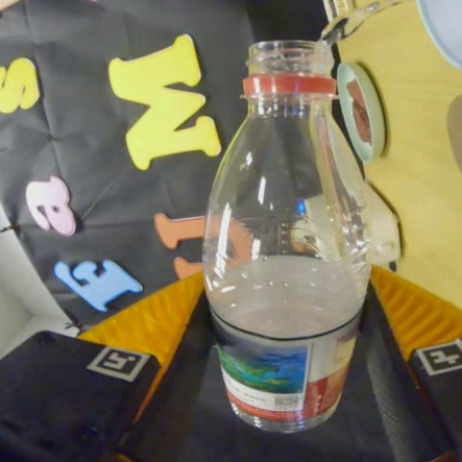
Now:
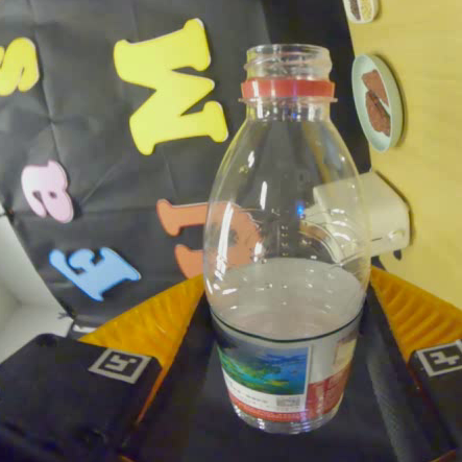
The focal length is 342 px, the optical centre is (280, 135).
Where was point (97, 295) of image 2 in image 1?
[101, 306]
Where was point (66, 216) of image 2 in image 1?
[68, 229]
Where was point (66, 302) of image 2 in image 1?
[72, 313]
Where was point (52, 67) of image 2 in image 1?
[51, 85]
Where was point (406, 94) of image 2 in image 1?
[385, 102]
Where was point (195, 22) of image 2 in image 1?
[185, 38]
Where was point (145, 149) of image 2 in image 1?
[142, 164]
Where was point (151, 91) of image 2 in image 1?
[146, 107]
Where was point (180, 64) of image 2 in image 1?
[172, 80]
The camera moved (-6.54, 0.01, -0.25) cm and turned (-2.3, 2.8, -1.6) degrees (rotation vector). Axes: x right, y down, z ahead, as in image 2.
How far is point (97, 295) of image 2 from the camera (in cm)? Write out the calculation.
Match in image 1: (101, 306)
Lens distortion: too large to triangulate
Depth ~ 106.4 cm
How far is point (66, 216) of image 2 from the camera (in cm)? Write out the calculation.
Match in image 1: (68, 229)
Lens distortion: too large to triangulate
Depth ~ 98.9 cm
